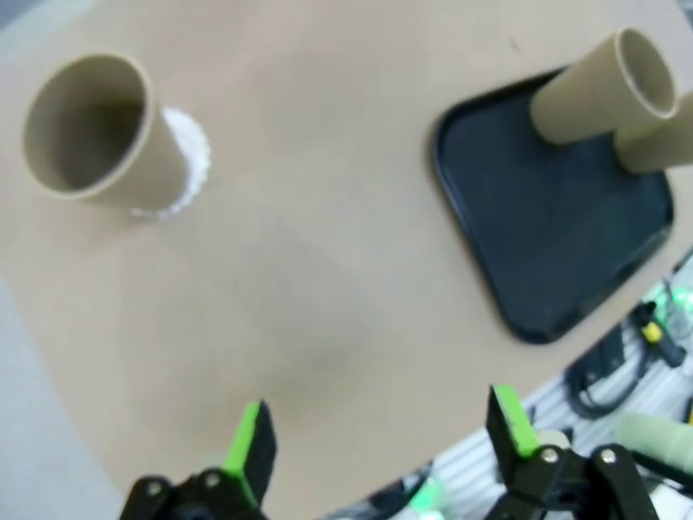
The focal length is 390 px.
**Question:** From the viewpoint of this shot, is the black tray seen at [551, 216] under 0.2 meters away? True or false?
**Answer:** False.

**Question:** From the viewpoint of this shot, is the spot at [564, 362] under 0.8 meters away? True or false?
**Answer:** True.

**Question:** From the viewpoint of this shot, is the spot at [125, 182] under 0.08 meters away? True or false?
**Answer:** False.

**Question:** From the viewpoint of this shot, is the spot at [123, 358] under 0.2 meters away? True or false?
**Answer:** False.

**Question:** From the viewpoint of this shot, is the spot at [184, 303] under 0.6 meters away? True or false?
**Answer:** True.

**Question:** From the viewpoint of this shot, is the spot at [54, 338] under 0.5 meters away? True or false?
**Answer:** True.

